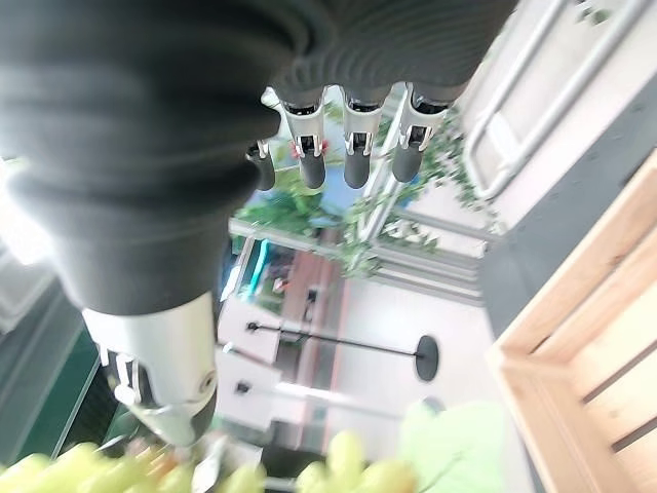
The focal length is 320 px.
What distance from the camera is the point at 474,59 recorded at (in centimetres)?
7.6

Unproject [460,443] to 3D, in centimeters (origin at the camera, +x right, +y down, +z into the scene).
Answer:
(8.0, 9.7, 17.5)

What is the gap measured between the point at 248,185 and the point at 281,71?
0.071 ft

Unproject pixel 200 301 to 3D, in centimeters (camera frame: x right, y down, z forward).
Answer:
(-2.4, 0.8, 7.0)

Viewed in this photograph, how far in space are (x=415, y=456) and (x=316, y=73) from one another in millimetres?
188

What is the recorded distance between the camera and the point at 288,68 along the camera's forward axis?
0.064m

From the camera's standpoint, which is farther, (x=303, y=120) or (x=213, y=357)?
(x=303, y=120)

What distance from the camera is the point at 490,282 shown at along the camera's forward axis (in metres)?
0.769

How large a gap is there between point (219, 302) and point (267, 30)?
0.189 ft

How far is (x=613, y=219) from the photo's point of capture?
0.346 m

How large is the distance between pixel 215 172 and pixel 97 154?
0.017 metres

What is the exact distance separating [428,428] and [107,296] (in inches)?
7.33

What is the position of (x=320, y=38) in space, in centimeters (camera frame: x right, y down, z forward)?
(0.2, -4.4, 6.3)

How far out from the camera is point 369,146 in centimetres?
17.6

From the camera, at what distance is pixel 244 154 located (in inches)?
2.44

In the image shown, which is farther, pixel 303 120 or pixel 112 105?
pixel 303 120

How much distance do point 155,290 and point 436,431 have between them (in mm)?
181

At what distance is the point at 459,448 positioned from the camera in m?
0.174

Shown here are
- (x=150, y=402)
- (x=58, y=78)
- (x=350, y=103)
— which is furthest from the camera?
(x=350, y=103)

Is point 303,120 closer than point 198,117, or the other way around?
point 198,117

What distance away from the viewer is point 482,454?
16.8 centimetres

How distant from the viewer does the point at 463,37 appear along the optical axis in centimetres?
6.9

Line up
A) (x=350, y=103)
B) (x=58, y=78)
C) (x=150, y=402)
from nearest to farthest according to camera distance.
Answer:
(x=58, y=78)
(x=150, y=402)
(x=350, y=103)
